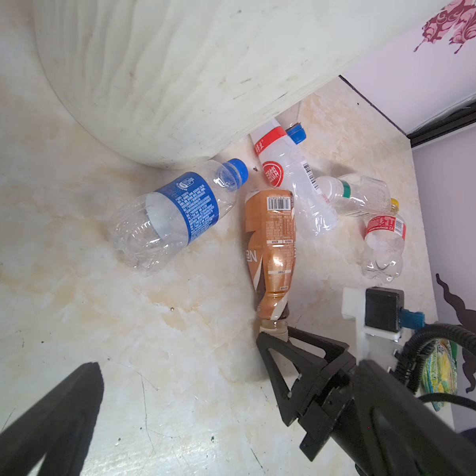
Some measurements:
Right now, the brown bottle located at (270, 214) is 21.8 cm from the gripper tips.
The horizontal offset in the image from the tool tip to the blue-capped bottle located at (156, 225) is 5.2 cm left.
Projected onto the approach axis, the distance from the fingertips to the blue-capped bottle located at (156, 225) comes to 12.8 cm.
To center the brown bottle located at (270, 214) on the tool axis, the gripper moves 5.3 cm right and 3.3 cm down.
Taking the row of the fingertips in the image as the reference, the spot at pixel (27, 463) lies below it.
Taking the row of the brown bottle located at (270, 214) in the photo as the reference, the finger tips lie below it.
